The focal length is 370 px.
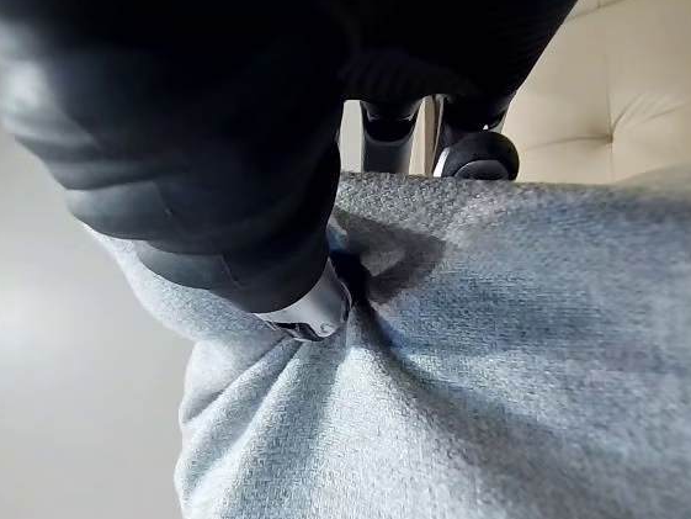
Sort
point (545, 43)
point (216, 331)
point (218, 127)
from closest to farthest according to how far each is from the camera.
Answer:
point (218, 127) → point (545, 43) → point (216, 331)

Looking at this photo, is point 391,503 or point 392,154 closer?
point 391,503

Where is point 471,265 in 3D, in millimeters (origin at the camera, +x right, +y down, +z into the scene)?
(29, 2, 88)

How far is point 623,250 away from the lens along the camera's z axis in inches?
3.76

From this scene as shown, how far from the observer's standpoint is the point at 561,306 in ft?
0.30

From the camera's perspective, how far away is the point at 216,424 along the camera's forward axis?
11.7 centimetres

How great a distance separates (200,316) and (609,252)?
0.360 feet

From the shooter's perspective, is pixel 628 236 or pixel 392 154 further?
pixel 392 154

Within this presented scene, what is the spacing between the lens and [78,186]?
5.3 cm

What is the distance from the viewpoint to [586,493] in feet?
0.26

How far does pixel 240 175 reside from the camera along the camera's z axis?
5.5 centimetres

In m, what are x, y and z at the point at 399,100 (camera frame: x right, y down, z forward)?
(0.012, -0.034, 0.084)

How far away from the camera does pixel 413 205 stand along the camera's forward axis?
9.7cm

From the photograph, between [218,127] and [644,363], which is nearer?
[218,127]

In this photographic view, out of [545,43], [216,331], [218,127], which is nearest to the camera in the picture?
[218,127]

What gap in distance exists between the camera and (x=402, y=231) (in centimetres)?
9.8

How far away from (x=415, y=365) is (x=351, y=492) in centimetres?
3.4

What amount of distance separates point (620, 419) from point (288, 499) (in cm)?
8.1

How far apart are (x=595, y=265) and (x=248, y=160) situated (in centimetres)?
8.7

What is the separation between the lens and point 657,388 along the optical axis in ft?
0.29

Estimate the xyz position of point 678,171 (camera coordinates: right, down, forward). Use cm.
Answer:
(8.8, -2.3, 10.5)

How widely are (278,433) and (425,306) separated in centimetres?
5.3

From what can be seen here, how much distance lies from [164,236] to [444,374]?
68 millimetres
